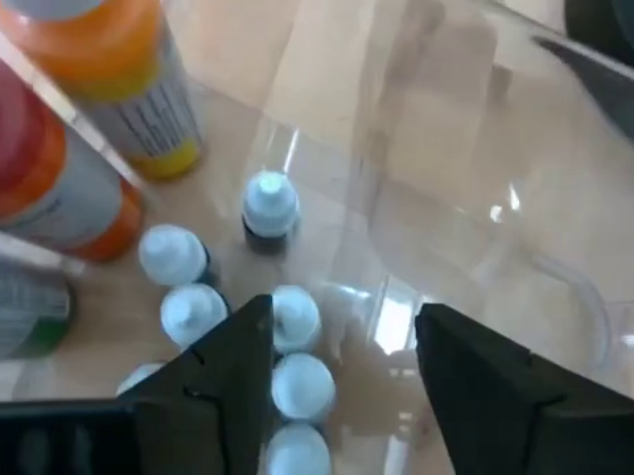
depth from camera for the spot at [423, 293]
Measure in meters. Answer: I'd estimate 0.165 meters.
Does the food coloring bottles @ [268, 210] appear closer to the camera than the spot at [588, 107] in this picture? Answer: Yes
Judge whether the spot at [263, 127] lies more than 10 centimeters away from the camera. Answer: Yes
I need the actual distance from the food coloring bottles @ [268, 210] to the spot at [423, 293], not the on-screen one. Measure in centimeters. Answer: Around 7.5 centimeters, point to point.
